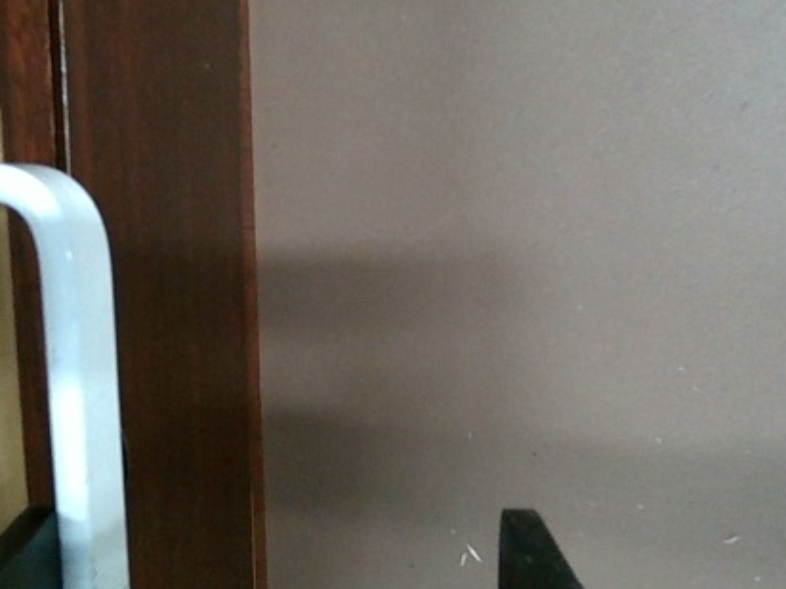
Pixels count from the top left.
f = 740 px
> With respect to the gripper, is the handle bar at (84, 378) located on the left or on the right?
Left
